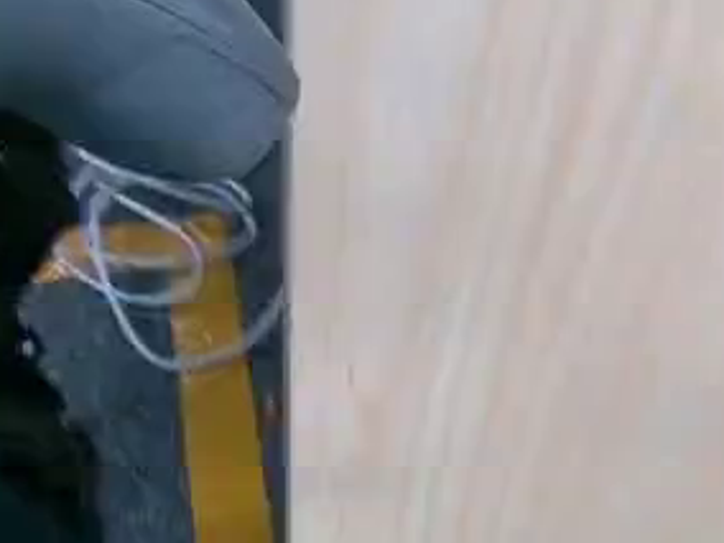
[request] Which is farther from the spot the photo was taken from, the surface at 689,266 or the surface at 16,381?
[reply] surface at 16,381
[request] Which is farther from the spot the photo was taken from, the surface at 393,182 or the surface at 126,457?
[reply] surface at 126,457
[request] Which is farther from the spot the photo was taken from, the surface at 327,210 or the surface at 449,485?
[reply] surface at 449,485
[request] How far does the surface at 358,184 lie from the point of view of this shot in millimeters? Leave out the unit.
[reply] 261
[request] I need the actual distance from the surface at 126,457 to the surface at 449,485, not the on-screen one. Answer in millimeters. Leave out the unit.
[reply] 453
